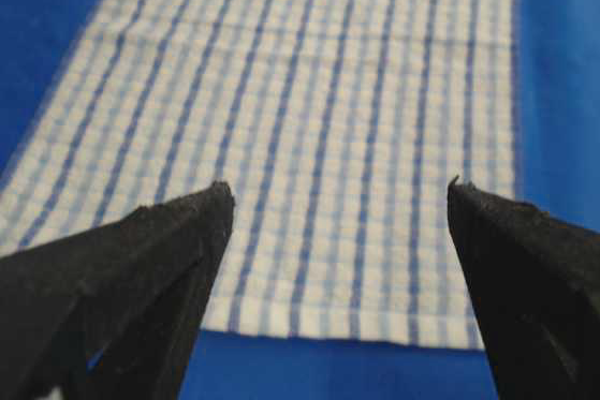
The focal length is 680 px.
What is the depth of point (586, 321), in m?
0.09
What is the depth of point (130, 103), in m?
0.39
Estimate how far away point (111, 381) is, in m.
0.12
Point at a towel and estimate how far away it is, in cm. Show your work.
Pixel: (321, 79)
Opposite edges: (37, 124), (513, 134)
Span in the image = √((513 − 37)² + (134 − 124)²) = 476 px
True span ≈ 26.3 cm
Depth = focal length × true span / span in the image = 680 × 26.3 / 476 = 37.6 cm
